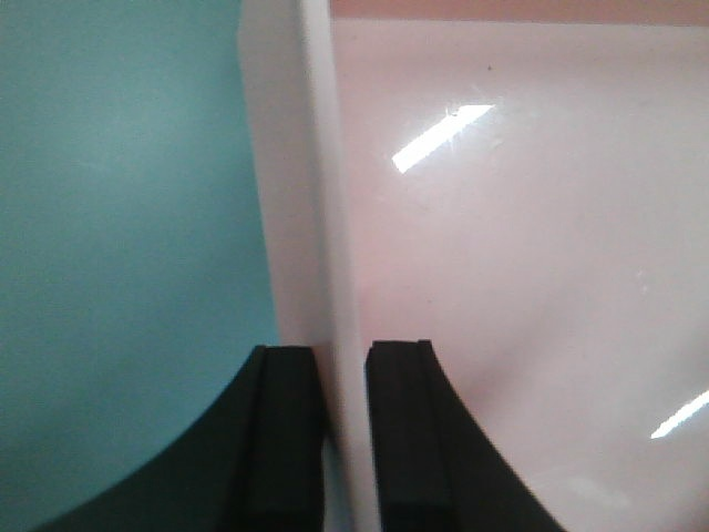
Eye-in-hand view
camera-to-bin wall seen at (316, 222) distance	10.7 centimetres
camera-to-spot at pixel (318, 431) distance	8.8 centimetres
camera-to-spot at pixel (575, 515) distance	20.8 centimetres
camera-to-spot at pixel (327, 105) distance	9.8 centimetres
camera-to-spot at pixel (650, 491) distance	21.6 centimetres
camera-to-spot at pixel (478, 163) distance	23.3 centimetres
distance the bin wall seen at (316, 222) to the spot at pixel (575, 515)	17.4 centimetres
